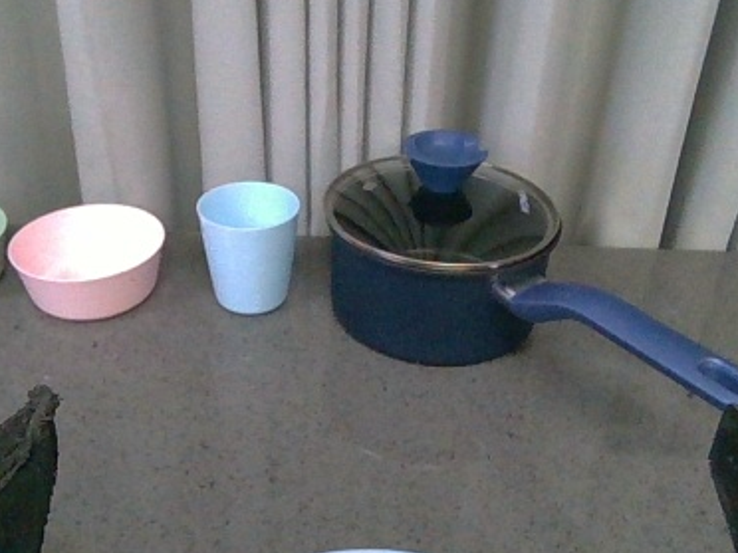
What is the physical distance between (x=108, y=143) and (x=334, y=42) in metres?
0.21

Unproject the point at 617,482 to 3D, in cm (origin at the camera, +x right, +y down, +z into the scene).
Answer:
(14.5, 12.1, 47.8)

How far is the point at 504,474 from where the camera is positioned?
18.81 inches

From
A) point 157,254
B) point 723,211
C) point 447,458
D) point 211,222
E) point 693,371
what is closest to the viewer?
point 693,371

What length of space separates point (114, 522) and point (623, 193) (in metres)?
0.50

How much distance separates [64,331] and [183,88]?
228 mm

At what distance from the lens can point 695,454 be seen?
50.2 centimetres

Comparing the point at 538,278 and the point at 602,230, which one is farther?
the point at 602,230

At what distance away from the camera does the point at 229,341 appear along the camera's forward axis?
575 mm

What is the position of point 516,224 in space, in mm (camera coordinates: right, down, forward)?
(103, -37, 563)

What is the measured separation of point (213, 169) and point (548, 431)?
13.70 inches

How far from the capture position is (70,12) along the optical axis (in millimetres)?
582

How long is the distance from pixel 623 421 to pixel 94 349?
36.5 cm

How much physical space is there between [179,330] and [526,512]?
27.9 cm

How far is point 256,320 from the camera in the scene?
60.2 cm

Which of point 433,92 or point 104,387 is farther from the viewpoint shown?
point 433,92

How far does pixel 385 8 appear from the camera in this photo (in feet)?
1.95

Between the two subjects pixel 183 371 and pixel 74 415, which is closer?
pixel 74 415

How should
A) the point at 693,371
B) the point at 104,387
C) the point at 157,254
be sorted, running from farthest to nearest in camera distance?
the point at 157,254
the point at 104,387
the point at 693,371

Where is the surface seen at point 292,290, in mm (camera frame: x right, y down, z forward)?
(-63, 11, 640)

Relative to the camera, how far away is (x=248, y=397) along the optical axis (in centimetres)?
52.4

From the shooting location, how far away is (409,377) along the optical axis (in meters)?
0.55

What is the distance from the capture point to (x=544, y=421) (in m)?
0.52
